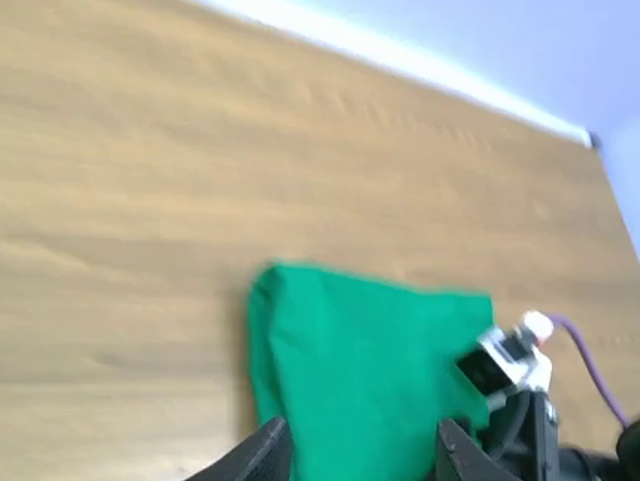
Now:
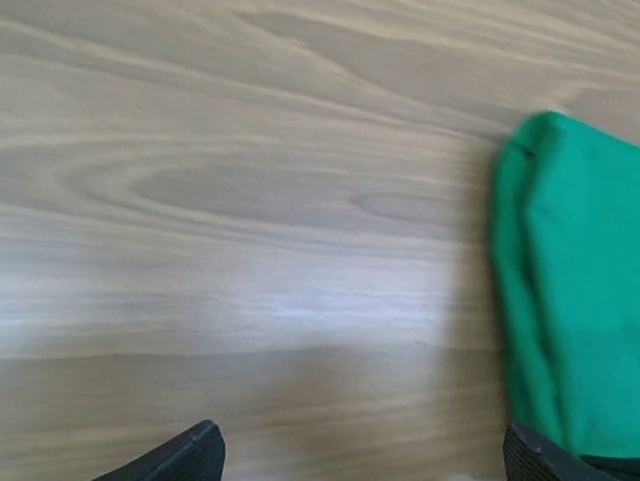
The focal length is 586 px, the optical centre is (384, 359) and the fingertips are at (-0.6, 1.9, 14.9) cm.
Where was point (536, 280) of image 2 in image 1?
[280, 392]
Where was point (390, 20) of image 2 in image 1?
[125, 224]
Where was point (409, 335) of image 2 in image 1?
[164, 464]
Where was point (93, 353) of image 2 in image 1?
out of view
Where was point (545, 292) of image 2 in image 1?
[285, 399]
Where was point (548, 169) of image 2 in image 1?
[279, 303]
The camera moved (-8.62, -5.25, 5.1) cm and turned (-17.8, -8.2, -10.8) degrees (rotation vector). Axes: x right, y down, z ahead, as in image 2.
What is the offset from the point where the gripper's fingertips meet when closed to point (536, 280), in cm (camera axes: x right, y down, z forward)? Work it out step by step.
Match in image 1: (280, 392)
Lens distortion: small
With the camera's turn undone = (280, 392) rotated by (17.8, 8.2, 10.8) degrees = (376, 195)
Shift in x = 376 - 536 = -160 px
Pixels from centre = 376 - 384 = -8 px
Depth = (focal length · move right - pixels from centre · move ahead) / shift = (586 · (-8.62) - (-8) · 5.1) / (-160) = (-5051.32 - (-40.8)) / (-160) = -5010.52 / (-160) = 31.3 cm
Right of the camera = (x - centre x) · depth / focal length = (536 - 384) · 31.3 / 586 = 8.1 cm
Down from the camera = (y - centre y) · depth / focal length = (280 - 359) · 31.3 / 586 = -4.2 cm
From the fingertips = (right, down, depth) - fingertips = (8.1, -4.2, 31.3) - (-0.6, 1.9, 14.9) = (8.7, -6.1, 16.4) cm
Is that point where the fingertips would close? no
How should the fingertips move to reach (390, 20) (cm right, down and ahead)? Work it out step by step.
Match in image 1: (125, 224)
Lens distortion: small
With the camera's turn undone = (125, 224) rotated by (17.8, 8.2, 10.8) degrees = (241, -21)
Shift in x = 241 - 390 = -149 px
Pixels from centre = 241 - 384 = -143 px
Depth = (focal length · move right - pixels from centre · move ahead) / shift = (586 · (-8.62) - (-143) · 5.1) / (-149) = (-5051.32 - (-729.3)) / (-149) = -4322.02 / (-149) = 29.0 cm
Right of the camera ≈ 0.3 cm
Down from the camera ≈ -17.0 cm
From the fingertips = (right, down, depth) - fingertips = (0.3, -17.0, 29.0) - (-0.6, 1.9, 14.9) = (0.9, -18.9, 14.1) cm
Is that point where the fingertips would close? no
